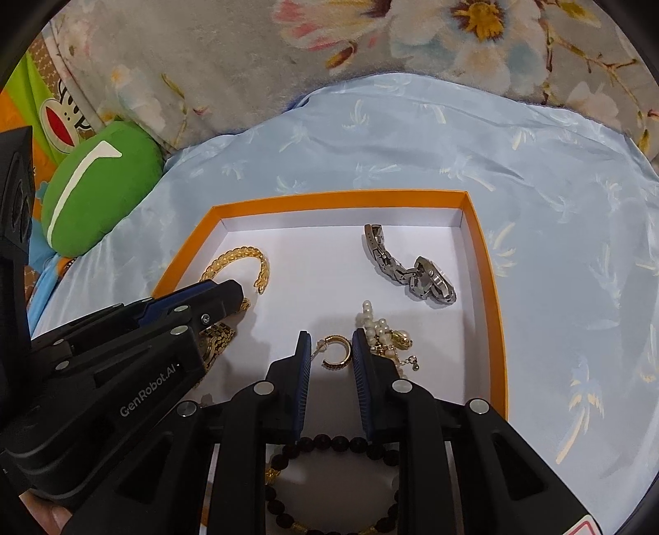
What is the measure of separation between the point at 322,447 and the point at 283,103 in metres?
0.428

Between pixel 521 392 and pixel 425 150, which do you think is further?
pixel 425 150

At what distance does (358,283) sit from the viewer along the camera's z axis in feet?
0.506

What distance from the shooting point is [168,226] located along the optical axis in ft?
0.846

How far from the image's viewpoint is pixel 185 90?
0.967 ft

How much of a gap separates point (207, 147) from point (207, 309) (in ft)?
1.235

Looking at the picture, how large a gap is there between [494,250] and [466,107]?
0.609 feet

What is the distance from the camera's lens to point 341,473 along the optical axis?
89 millimetres

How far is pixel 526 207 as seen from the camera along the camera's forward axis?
0.156 meters

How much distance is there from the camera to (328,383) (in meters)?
0.120

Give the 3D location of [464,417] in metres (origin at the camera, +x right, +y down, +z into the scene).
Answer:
(0.040, 0.042, 0.061)

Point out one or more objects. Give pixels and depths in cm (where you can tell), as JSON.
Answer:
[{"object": "silver watch", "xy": [427, 278], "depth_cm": 12.9}, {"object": "black bead bracelet", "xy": [329, 473]}]

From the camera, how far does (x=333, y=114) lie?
268mm

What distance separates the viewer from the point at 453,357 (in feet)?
0.369

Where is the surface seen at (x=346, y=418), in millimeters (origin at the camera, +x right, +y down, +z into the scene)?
(7, 67, 107)

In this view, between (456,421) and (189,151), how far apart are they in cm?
53.4

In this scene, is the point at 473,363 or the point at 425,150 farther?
the point at 425,150

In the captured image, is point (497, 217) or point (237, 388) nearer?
point (237, 388)
